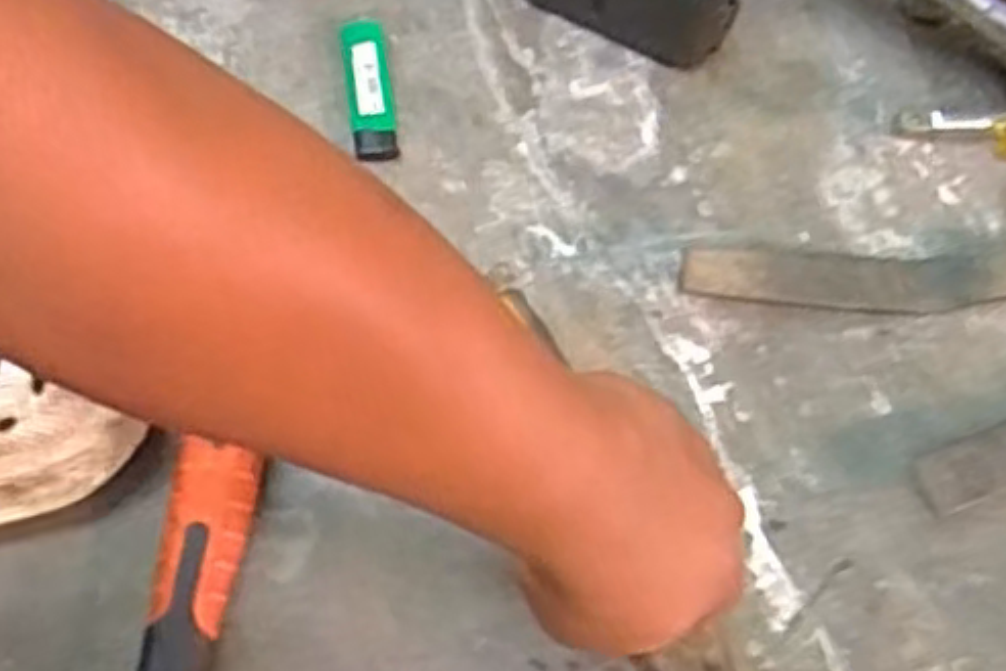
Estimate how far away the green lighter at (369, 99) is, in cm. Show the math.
Edges: (361, 19), (378, 163)
True size ≈ 7.6 cm
Size in the image = √((378 − 361)² + (163 − 19)²) = 145 px
Focal length ≈ 1200 px
Distance = focal length × true size ÷ size in the image = 1200 × 7.6 ÷ 145 = 62.9 cm
